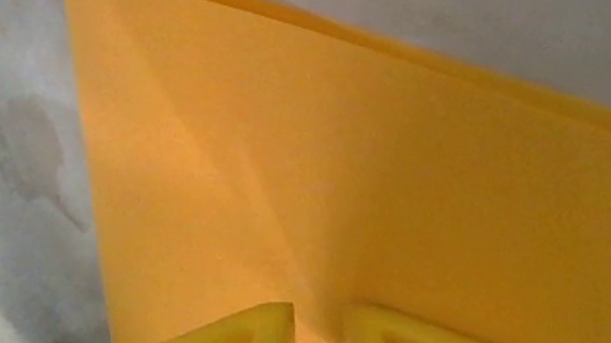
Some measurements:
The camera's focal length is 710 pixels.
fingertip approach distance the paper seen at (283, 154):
9 millimetres
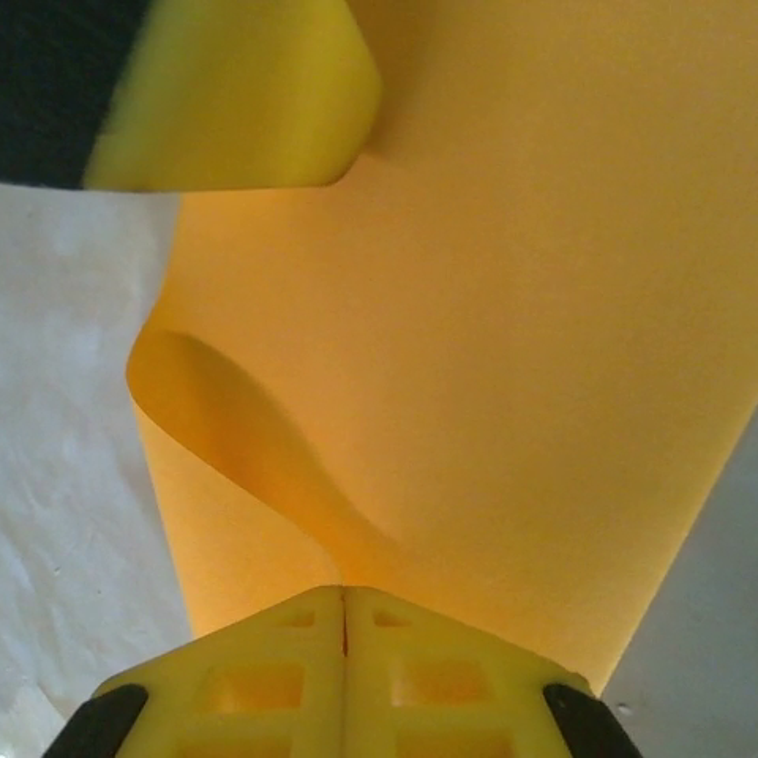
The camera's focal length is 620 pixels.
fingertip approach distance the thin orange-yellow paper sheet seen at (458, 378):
14 millimetres
